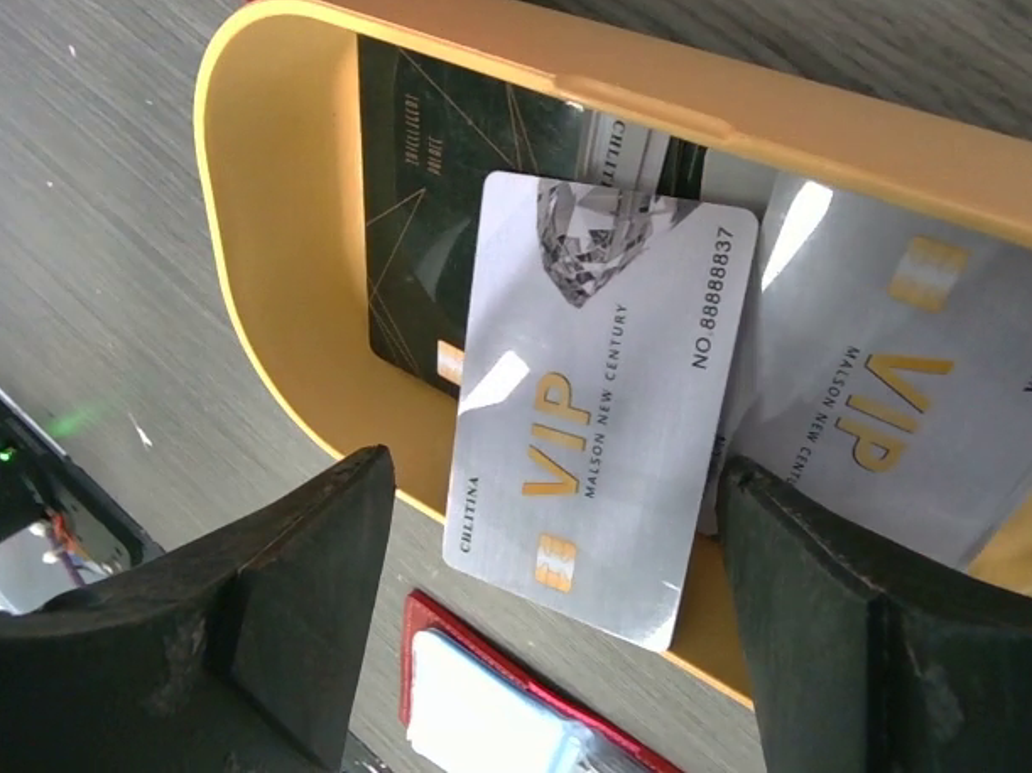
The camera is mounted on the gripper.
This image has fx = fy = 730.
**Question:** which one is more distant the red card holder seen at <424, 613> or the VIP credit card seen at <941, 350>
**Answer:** red card holder

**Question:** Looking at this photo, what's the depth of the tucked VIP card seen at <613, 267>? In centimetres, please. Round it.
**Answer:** 13

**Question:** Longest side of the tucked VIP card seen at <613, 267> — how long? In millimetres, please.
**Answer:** 84

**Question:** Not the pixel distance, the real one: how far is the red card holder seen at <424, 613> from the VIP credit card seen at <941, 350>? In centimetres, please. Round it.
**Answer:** 22

